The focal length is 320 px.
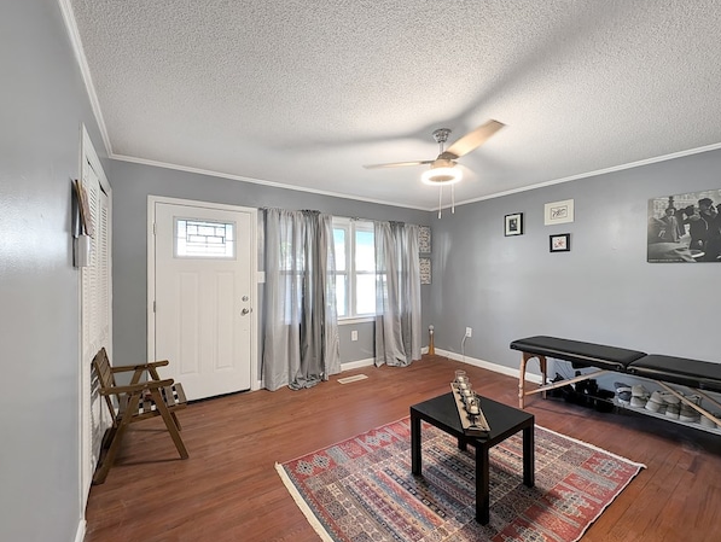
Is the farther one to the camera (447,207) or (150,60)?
(447,207)

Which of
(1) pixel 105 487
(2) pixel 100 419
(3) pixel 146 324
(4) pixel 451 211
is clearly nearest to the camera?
(1) pixel 105 487

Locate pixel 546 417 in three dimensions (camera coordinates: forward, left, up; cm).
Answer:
(295, -172, -135)

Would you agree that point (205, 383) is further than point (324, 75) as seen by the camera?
Yes

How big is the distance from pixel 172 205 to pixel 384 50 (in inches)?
102

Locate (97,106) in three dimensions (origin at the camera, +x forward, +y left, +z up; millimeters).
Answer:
(1998, 1684, 1051)

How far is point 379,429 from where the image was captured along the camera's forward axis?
271 centimetres

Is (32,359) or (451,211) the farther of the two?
(451,211)

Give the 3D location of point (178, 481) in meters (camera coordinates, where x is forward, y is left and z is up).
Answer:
(2.05, 1.18, -1.36)

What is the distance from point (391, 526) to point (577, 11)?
2.57 metres

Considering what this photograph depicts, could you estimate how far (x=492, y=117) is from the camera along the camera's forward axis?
2.16 meters

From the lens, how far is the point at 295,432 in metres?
2.66

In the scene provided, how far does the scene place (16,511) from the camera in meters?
0.84

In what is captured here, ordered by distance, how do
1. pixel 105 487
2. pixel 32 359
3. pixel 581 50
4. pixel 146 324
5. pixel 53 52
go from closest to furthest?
pixel 32 359, pixel 53 52, pixel 581 50, pixel 105 487, pixel 146 324

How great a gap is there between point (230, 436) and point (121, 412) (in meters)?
0.80

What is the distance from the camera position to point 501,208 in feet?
13.9

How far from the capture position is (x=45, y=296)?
3.55 feet

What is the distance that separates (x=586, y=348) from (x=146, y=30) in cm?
392

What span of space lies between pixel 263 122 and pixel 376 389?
2929 mm

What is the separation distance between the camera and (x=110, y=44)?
1.48m

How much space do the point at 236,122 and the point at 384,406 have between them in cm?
283

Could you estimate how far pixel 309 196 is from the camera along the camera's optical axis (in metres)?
3.99

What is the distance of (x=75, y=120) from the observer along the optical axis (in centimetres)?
152
